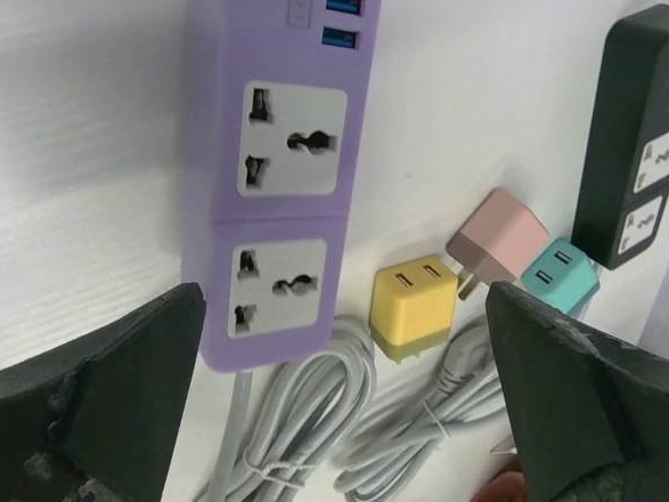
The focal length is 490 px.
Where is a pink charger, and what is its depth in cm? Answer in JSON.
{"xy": [495, 245], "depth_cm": 25.8}
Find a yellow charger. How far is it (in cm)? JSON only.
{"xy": [415, 285], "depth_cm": 25.1}
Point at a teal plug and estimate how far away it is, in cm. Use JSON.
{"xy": [559, 278], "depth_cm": 31.8}
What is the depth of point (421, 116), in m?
0.223
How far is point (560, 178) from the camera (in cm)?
29.9
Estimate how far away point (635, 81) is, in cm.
25.5
